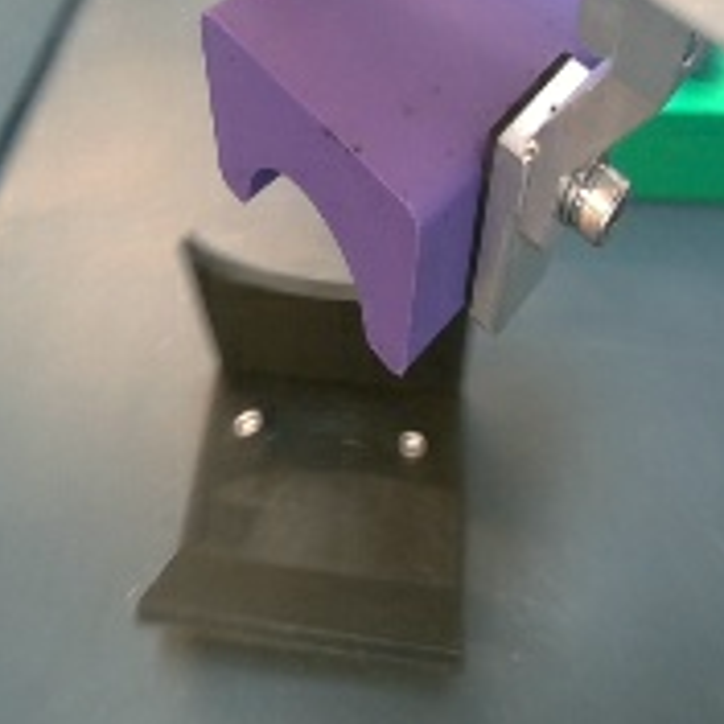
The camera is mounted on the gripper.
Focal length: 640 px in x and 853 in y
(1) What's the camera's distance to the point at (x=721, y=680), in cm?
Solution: Somewhere near 25.8cm.
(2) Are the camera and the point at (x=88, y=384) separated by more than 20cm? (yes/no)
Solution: yes
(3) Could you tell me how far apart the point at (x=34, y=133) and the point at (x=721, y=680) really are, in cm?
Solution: approx 42.4cm
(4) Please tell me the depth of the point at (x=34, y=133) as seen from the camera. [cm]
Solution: Its depth is about 39.4cm.
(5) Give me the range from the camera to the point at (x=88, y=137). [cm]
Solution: 39.0cm.
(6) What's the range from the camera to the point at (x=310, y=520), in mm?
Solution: The point at (x=310, y=520) sits about 282mm away.
